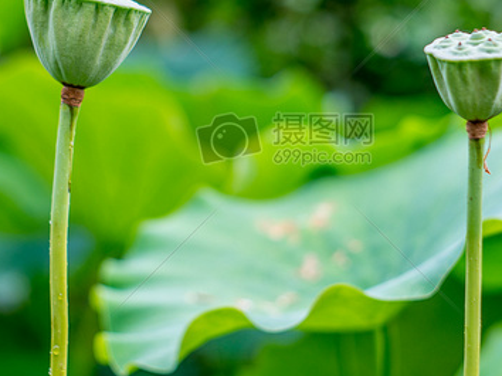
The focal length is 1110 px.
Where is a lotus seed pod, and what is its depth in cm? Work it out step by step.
Pixel: (81, 30)
Edges: (26, 16), (135, 44)
Apparent size = √((135 - 26)² + (44 - 16)²) = 113 px
Actual size ≈ 7.8 cm
Depth = focal length × actual size / apparent size = 1110 × 7.8 / 113 = 76.6 cm
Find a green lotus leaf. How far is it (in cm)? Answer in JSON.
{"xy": [321, 250], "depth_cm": 116.1}
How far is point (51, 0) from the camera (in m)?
0.767
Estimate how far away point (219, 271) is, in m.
1.153
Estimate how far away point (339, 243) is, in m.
1.165
